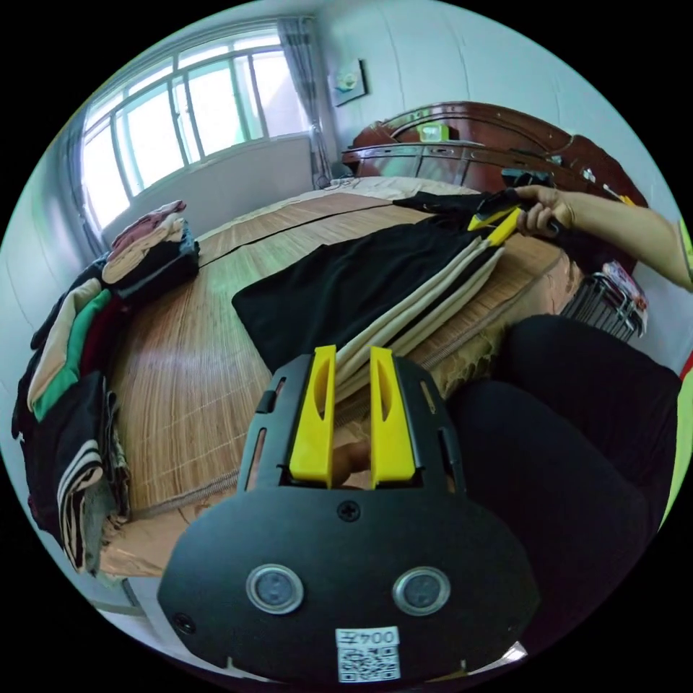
Guess how far pixel (x=462, y=241) is from the lens. (in cm)
Answer:
44.8
Pixel (x=292, y=256) — depth (cm)?
Answer:
58.0
need distance pixel (x=292, y=256) to pixel (x=390, y=185)
(in cm)
Answer:
131.2
how about pixel (x=184, y=279), is it farther than 30 centimetres from the camera
Yes or no?
Answer:
yes
